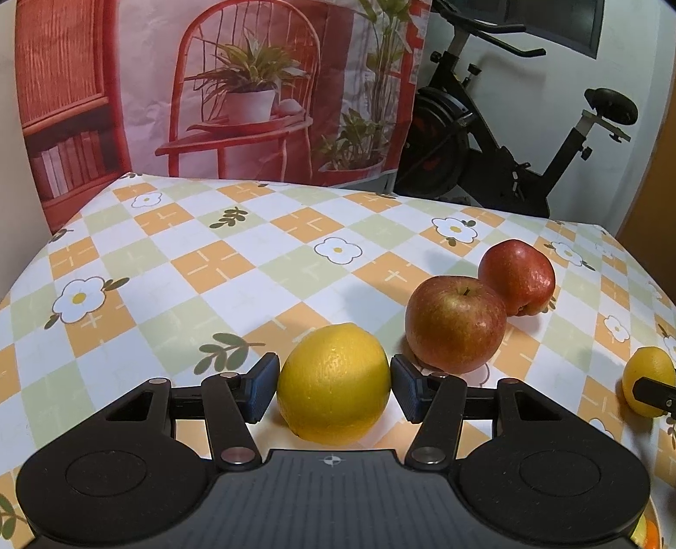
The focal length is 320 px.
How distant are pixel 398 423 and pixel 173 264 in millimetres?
219

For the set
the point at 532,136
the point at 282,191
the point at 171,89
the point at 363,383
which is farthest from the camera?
the point at 532,136

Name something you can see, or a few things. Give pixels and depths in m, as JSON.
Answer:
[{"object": "red apple", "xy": [455, 325], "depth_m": 0.173}, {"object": "yellow lemon", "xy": [334, 383], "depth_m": 0.123}, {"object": "checked tablecloth", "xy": [201, 268], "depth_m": 0.257}]

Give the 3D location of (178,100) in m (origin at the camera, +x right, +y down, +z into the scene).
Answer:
(-0.337, -0.375, 0.558)

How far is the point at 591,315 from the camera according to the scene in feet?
0.887

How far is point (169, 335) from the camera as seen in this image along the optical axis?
0.200 m

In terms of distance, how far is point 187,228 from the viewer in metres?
0.303

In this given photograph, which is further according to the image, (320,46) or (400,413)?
(320,46)

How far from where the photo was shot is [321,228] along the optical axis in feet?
1.076

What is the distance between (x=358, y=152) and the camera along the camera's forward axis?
3.559ft

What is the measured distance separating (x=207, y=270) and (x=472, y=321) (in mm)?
207

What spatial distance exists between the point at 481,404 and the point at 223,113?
770 millimetres

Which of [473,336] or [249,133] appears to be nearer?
[473,336]

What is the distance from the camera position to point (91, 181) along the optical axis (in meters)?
0.491

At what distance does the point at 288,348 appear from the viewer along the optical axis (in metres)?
0.207

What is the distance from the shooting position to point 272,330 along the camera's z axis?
0.713 ft

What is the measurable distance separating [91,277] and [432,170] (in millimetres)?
1312

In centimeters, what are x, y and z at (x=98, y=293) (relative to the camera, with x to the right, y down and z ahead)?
(-20.0, 1.4, 21.6)
